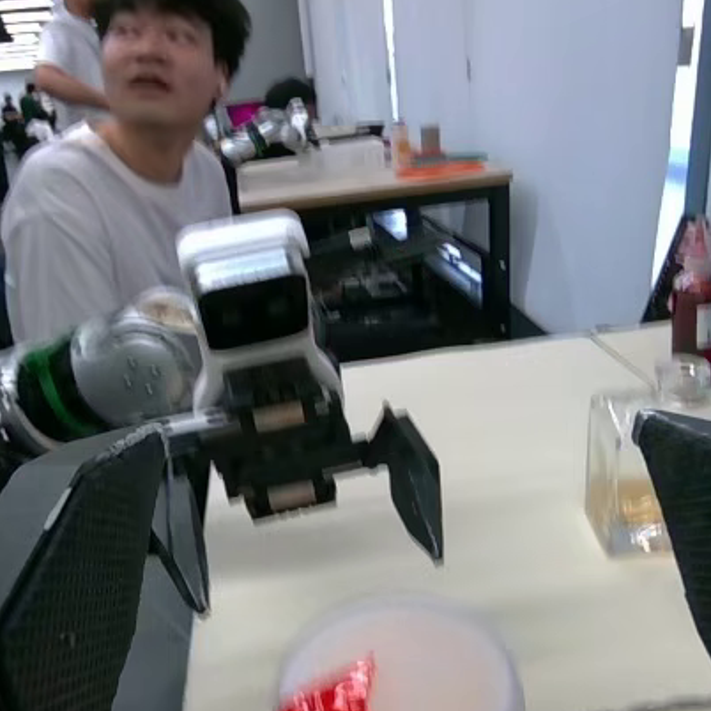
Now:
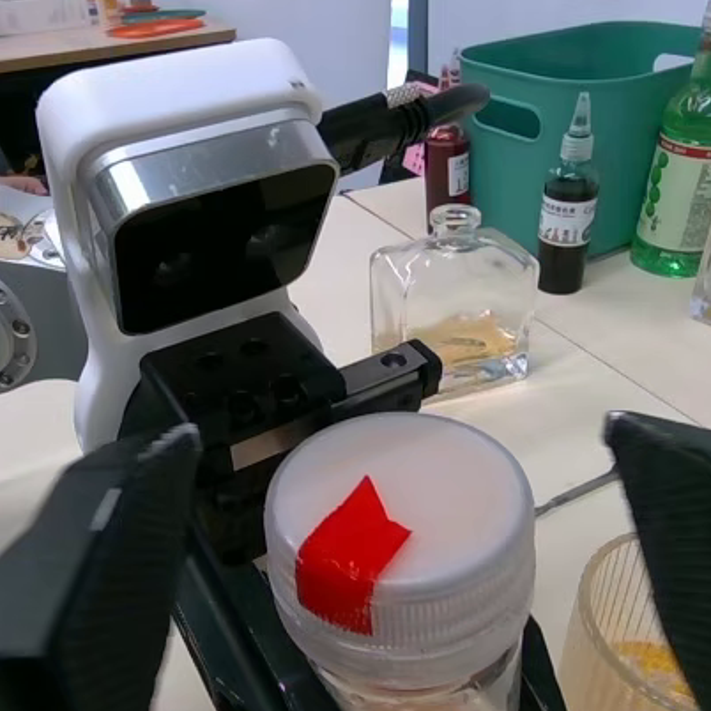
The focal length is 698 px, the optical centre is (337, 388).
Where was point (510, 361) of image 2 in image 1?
out of view
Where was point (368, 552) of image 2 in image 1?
moved
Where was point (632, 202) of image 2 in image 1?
out of view
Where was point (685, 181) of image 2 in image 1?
out of view
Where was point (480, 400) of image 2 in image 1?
hidden
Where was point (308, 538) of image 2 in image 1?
moved
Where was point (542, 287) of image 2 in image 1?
out of view
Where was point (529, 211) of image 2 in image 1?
out of view
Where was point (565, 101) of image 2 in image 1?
out of view
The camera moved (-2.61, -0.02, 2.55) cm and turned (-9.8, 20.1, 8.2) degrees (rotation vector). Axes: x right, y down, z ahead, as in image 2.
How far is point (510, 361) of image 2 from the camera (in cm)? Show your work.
Same point in image 1: out of view, so can't triangulate
Depth ≈ 44.3 cm
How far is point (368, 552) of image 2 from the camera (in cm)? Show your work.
Same point in image 1: it moved, so can't triangulate
Depth ≈ 9.1 cm
